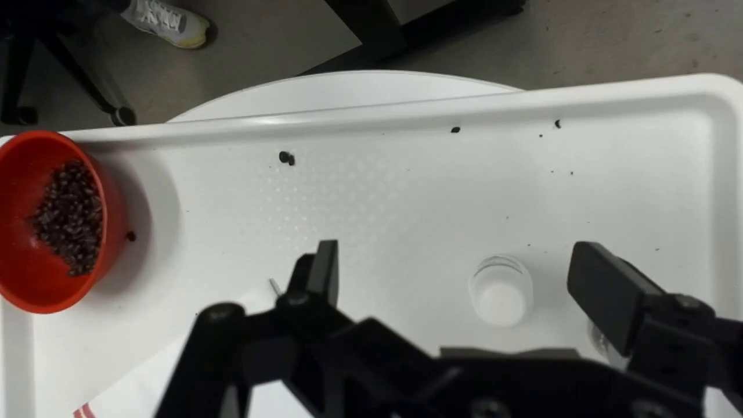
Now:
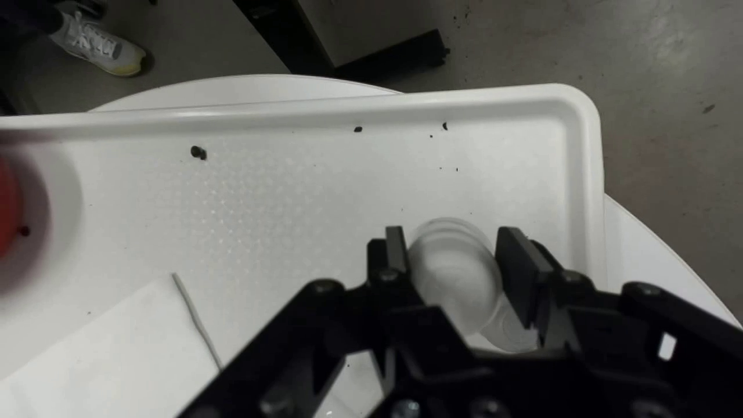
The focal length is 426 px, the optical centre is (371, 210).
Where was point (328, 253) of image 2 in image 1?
[426, 263]
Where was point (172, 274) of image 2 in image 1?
[269, 279]
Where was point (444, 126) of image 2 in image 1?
[557, 124]
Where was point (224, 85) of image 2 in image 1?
[309, 84]
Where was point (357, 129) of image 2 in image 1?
[455, 129]
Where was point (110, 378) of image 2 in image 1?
hidden
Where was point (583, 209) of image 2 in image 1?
[734, 222]
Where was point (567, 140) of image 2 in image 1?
[715, 138]
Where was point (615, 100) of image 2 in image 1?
[729, 39]
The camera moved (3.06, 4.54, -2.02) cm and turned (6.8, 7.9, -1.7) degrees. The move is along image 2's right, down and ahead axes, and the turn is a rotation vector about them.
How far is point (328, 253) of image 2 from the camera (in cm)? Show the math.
Match in image 1: (426, 263)
Lens distortion: small
With the camera's turn undone = (426, 263) rotated by (-6.8, -7.9, 1.7) degrees = (365, 316)
Shift in y = 316 − 253 = 63 px
Pixels from centre = 316 − 210 = 106 px
Depth = (focal length × move down − pixels from centre × move ahead) ÷ shift = (426 × 4.54 − 106 × (-2.02)) ÷ 63 = (1934.04 − (-214.12)) ÷ 63 = 2148.16 ÷ 63 = 34.1 cm
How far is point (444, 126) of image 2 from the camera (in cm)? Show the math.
Match in image 1: (557, 124)
Lens distortion: small
With the camera's turn undone = (557, 124) rotated by (-6.8, -7.9, 1.7) degrees = (490, 183)
Shift in y = 183 − 126 = 57 px
Pixels from centre = 183 − 210 = -27 px
Depth = (focal length × move down − pixels from centre × move ahead) ÷ shift = (426 × 4.54 − (-27) × (-2.02)) ÷ 57 = (1934.04 − 54.54) ÷ 57 = 1879.5 ÷ 57 = 33.0 cm
